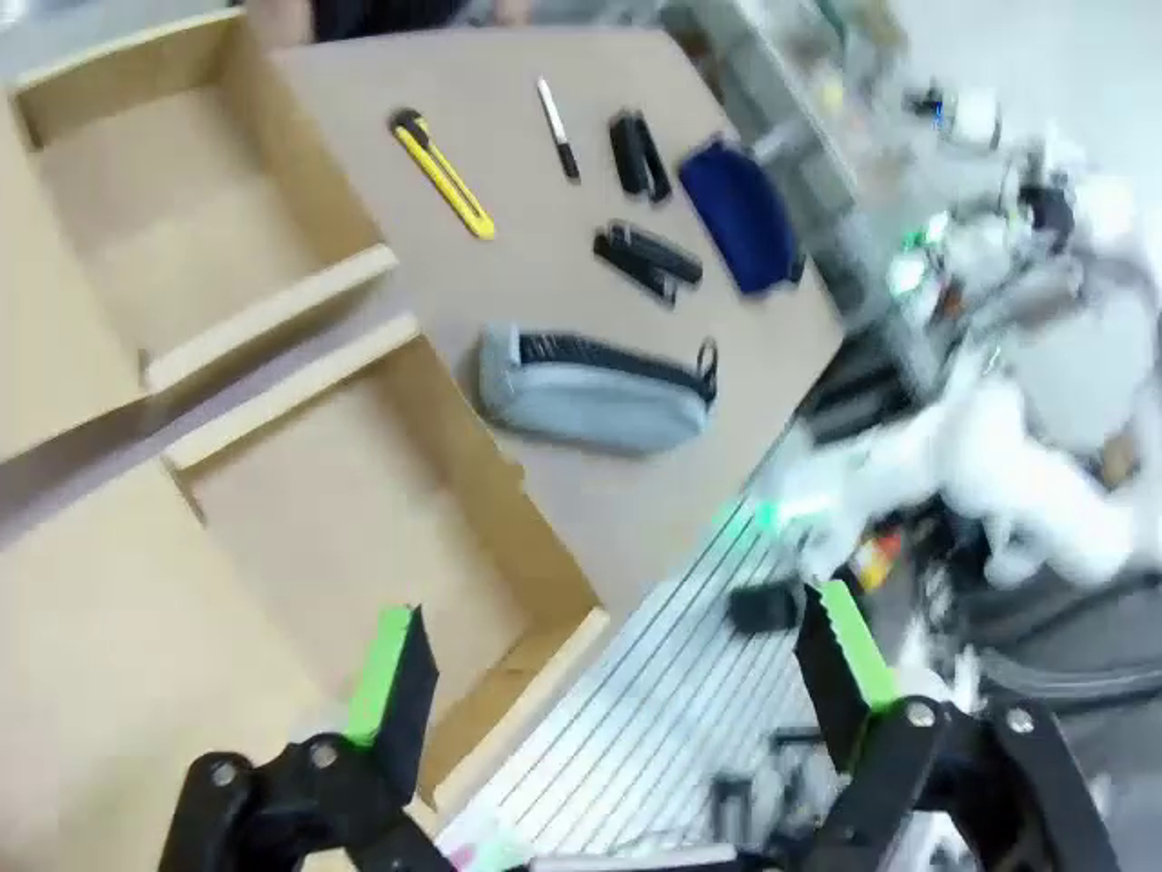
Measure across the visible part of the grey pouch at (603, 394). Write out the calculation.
True size ~ 21.1 cm
Endpoints: (476, 386), (715, 401)
Size in the image = sqrt((715 - 476)**2 + (401 - 386)**2) = 239 px
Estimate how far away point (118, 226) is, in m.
0.352
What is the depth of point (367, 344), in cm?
37.2
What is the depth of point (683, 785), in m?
0.742
